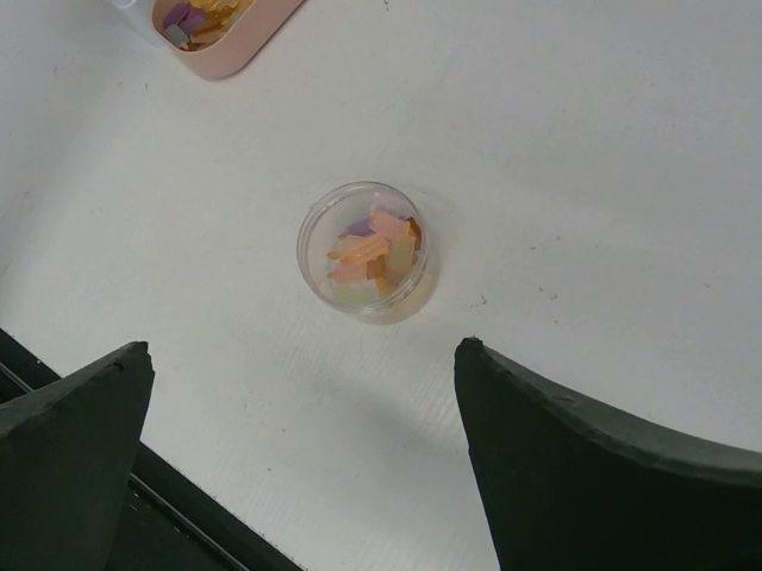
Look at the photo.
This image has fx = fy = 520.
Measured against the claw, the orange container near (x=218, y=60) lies left.
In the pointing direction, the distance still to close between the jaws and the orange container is 348 mm.
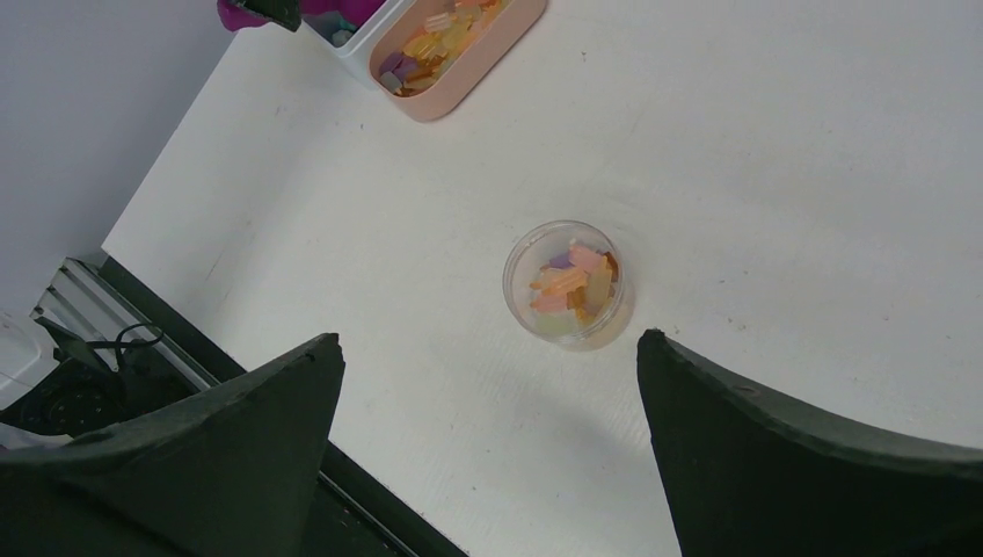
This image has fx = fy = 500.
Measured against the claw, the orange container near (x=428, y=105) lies left.
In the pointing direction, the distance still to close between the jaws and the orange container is 343 mm.
